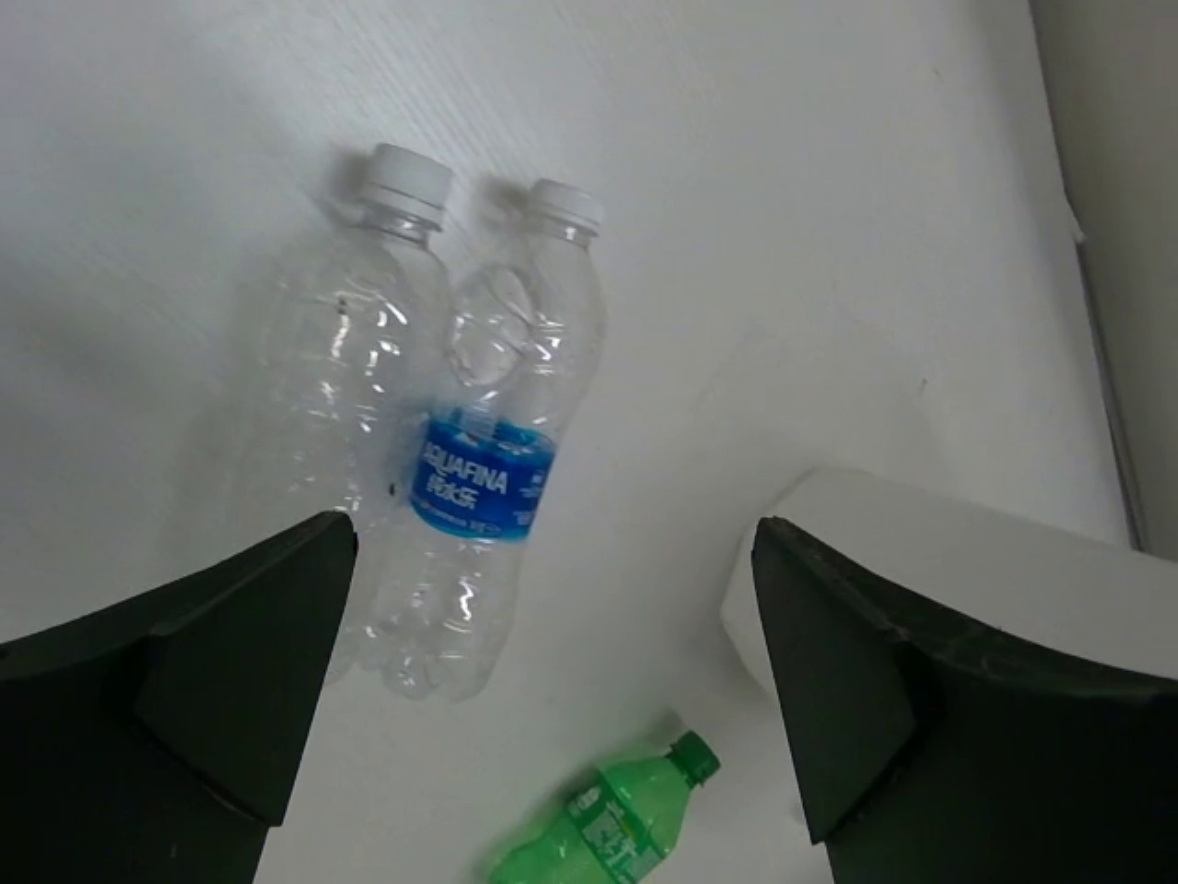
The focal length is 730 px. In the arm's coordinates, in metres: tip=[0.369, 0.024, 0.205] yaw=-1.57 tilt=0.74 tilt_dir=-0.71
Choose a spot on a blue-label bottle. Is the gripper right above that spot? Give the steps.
Blue-label bottle: at (483, 500)
Where the gripper would land: (333, 355)
Gap right in the picture ≈ 0.041 m
Gap up in the picture ≈ -0.054 m
Picture right, in the arm's axes = (cos(yaw), sin(yaw)) = (cos(-1.57), sin(-1.57)) = (0.001, -1.000)
Picture up, in the arm's axes = (-sin(yaw), cos(yaw)) = (1.000, 0.001)
Move = gap right × picture right + gap up × picture up = 0.041 × (0.001, -1.000) + (-0.054) × (1.000, 0.001) = (-0.054, -0.041) m
Target = tip + move = (0.369, 0.024) + (-0.054, -0.041) = (0.315, -0.017) m
Length of the move = √((-0.054)² + (-0.041)²) = 0.068 m
Lined up (within 0.02 m)? 0.068 ≥ 0.02, so no
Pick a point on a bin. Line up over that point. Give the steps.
Bin: at (921, 555)
Where the gripper would land: (333, 355)
Gap right in the picture ≈ 0.249 m
Gap up in the picture ≈ -0.108 m
Picture right, in the arm's axes = (cos(yaw), sin(yaw)) = (cos(-1.57), sin(-1.57)) = (0.001, -1.000)
Picture up, in the arm's axes = (-sin(yaw), cos(yaw)) = (1.000, 0.001)
Move = gap right × picture right + gap up × picture up = 0.249 × (0.001, -1.000) + (-0.108) × (1.000, 0.001) = (-0.108, -0.249) m
Target = tip + move = (0.369, 0.024) + (-0.108, -0.249) = (0.261, -0.225) m
Length of the move = √((-0.108)² + (-0.249)²) = 0.271 m
Lined up before the move (within 0.02 m)? 0.271 ≥ 0.02, so no
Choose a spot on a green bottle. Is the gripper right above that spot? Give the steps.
Green bottle: at (608, 831)
Where the gripper would land: (333, 355)
Gap right in the picture ≈ 0.113 m
Gap up in the picture ≈ -0.287 m
Picture right, in the arm's axes = (cos(yaw), sin(yaw)) = (cos(-1.57), sin(-1.57)) = (0.001, -1.000)
Picture up, in the arm's axes = (-sin(yaw), cos(yaw)) = (1.000, 0.001)
Move = gap right × picture right + gap up × picture up = 0.113 × (0.001, -1.000) + (-0.287) × (1.000, 0.001) = (-0.287, -0.113) m
Target = tip + move = (0.369, 0.024) + (-0.287, -0.113) = (0.082, -0.089) m
Length of the move = √((-0.287)² + (-0.113)²) = 0.308 m
Lined up (within 0.02 m)? 0.308 ≥ 0.02, so no
